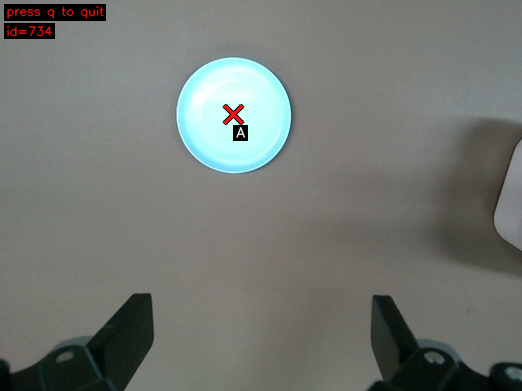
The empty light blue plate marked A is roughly 18.4 centimetres across.
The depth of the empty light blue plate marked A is 60.9 centimetres.
